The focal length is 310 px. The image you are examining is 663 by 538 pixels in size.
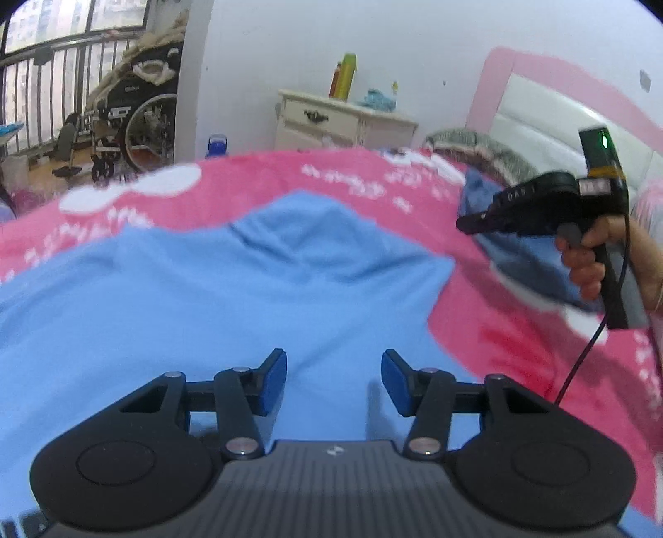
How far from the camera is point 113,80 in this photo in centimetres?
101.8

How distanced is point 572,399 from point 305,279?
0.250 m

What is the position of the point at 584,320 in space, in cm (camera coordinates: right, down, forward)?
(31.6, 4.7, 29.4)

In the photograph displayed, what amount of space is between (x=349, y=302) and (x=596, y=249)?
0.690ft

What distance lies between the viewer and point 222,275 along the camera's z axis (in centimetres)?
21.3

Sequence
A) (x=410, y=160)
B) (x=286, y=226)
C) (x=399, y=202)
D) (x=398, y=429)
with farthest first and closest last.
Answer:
(x=410, y=160), (x=399, y=202), (x=286, y=226), (x=398, y=429)

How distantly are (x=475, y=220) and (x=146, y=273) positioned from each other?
0.897 feet

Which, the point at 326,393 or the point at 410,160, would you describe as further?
the point at 410,160

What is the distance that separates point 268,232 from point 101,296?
0.143 m

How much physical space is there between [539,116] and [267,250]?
112.9 centimetres

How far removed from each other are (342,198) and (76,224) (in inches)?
12.55

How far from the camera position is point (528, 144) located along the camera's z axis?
0.871 meters

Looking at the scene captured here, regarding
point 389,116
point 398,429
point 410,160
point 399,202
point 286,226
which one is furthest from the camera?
point 389,116

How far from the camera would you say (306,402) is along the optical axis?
15.1 cm

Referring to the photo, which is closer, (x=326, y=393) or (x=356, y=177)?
(x=326, y=393)

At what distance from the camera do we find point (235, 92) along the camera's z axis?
1.139 m

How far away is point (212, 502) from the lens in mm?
42

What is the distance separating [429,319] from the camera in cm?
24.2

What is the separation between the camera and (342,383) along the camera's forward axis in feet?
0.544

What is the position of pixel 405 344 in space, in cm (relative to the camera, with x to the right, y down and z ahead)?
(4.8, 4.1, 20.1)

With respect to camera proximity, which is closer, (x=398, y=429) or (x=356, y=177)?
(x=398, y=429)

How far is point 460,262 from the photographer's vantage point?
0.330 m

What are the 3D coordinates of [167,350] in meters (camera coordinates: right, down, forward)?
(-0.094, 0.038, 0.153)
